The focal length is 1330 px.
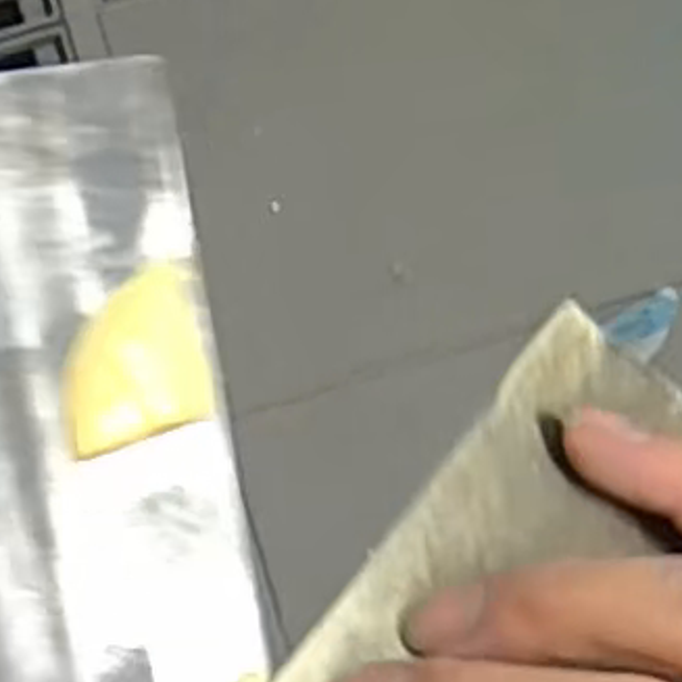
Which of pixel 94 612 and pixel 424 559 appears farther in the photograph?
pixel 424 559

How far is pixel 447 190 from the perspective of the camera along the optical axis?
1.24 meters

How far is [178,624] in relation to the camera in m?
0.21

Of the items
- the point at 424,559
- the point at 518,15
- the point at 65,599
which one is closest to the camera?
the point at 65,599

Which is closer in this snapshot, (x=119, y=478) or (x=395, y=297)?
(x=119, y=478)

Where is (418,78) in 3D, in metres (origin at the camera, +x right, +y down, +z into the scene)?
(0.065, -0.226, 1.223)

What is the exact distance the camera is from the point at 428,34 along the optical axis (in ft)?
3.98

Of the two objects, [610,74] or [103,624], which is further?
[610,74]

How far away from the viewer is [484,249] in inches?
48.73

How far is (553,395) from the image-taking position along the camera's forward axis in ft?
0.83

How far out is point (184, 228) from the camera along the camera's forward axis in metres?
0.22

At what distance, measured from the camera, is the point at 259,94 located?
1234 mm

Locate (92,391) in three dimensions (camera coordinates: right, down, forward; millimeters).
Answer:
(-39, 8, 209)

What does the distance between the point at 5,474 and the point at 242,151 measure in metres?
1.06

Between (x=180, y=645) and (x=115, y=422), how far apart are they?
38 millimetres

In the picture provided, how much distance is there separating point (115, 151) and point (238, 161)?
103.8 cm

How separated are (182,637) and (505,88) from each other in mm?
1046

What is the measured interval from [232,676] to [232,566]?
0.060ft

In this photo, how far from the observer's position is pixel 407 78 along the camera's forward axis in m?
1.22

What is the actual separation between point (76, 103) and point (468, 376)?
41.64 inches

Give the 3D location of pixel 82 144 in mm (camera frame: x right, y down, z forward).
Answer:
(-41, -31, 213)

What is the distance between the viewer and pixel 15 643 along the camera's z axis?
0.662 feet

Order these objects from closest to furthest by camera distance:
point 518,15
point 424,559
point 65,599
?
point 65,599 < point 424,559 < point 518,15
